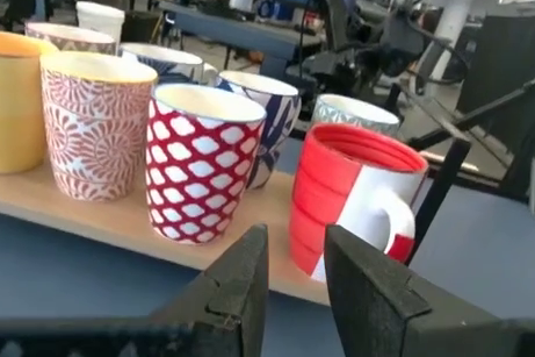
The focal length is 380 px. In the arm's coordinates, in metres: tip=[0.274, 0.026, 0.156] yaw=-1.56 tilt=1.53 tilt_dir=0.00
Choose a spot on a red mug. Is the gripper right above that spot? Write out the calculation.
Red mug: at (353, 199)
Spot straight below the gripper: below the image
Gap right in the image ≈ 0.055 m
Gap up in the image ≈ 0.118 m
Image right, in the arm's axes = (cos(yaw), sin(yaw)) = (cos(-1.56), sin(-1.56)) = (0.011, -1.000)
Image up, in the arm's axes = (-sin(yaw), cos(yaw)) = (1.000, 0.011)
Move = gap right · image right + gap up · image up = 0.055 · (0.011, -1.000) + 0.118 · (1.000, 0.011) = (0.119, -0.054) m
Goal = tip + move = (0.274, 0.026) + (0.119, -0.054) = (0.393, -0.028) m
Distance to move = √(0.119² + (-0.054)²) = 0.131 m
Lined up (within 0.02 m)? 0.131 ≥ 0.02, so no
